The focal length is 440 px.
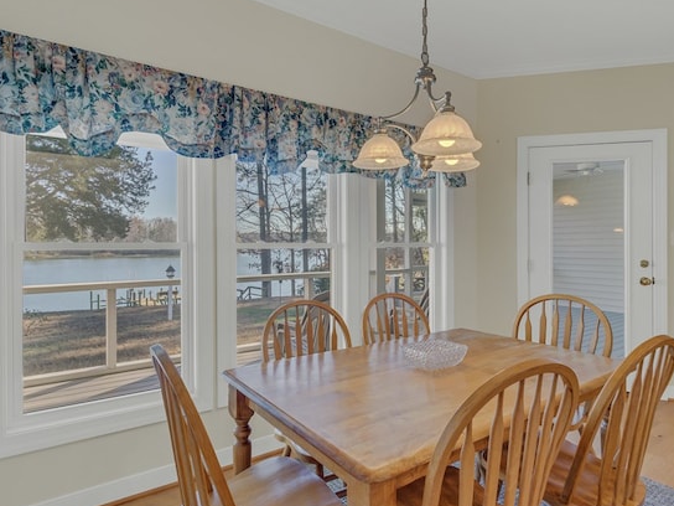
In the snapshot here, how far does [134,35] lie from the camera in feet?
6.93

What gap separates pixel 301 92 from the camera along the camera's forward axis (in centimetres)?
272

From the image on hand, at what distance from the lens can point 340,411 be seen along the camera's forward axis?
1.34 m

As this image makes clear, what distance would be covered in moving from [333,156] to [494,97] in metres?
1.84

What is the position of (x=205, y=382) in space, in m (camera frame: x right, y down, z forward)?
(-0.73, 0.71, 2.38)

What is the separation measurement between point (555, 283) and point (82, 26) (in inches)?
145

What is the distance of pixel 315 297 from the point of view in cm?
297

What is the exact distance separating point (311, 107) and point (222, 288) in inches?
48.1

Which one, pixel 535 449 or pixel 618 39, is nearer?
pixel 535 449

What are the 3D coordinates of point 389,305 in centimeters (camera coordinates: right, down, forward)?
(38, 38, 320)

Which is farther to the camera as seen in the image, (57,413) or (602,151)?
(602,151)

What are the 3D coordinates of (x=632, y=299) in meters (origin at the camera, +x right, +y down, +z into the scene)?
(2.33, 0.37, 3.60)

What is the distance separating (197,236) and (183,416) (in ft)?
4.75

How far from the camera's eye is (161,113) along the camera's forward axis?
6.92 ft

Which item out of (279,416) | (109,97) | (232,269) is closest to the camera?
(279,416)

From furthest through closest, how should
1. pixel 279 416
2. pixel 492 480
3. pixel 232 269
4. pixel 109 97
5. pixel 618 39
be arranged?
pixel 618 39 > pixel 232 269 > pixel 109 97 > pixel 279 416 > pixel 492 480

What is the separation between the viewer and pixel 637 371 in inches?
53.2

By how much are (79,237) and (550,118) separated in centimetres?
356

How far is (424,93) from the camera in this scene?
3.47 meters

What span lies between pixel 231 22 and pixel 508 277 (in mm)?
2864

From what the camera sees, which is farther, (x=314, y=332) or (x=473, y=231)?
(x=473, y=231)

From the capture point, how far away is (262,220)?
2686 millimetres

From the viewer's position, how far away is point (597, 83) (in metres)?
3.62
